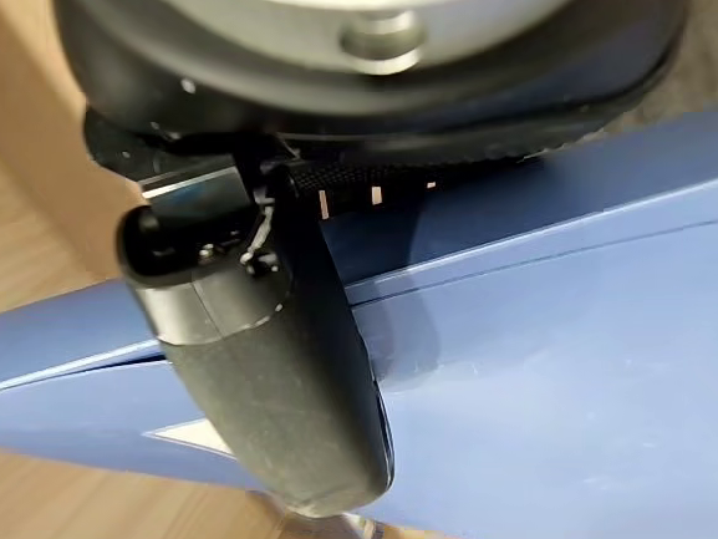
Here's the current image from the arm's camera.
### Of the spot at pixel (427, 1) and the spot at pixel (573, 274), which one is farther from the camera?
The spot at pixel (573, 274)

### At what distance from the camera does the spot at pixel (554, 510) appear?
0.16 m

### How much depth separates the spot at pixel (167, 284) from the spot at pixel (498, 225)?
0.03 m

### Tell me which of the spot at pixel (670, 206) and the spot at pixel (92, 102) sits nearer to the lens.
The spot at pixel (92, 102)

